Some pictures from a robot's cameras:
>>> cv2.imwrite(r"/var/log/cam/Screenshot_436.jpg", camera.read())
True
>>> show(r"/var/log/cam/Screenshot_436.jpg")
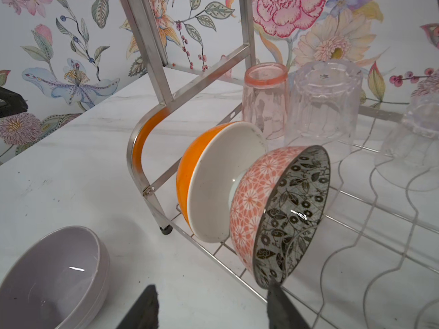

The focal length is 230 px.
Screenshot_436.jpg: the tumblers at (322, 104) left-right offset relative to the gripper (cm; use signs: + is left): -12.3
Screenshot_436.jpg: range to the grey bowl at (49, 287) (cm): 27.6
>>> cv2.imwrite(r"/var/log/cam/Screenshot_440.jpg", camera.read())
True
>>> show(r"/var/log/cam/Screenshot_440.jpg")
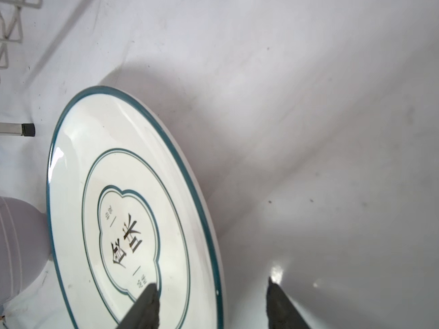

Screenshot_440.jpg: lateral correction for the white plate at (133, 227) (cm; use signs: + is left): 5.1
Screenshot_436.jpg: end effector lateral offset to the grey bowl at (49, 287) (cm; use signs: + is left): 19.3
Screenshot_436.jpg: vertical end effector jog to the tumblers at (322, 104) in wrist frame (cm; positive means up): 3.5
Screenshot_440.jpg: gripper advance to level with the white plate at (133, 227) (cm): 6.1
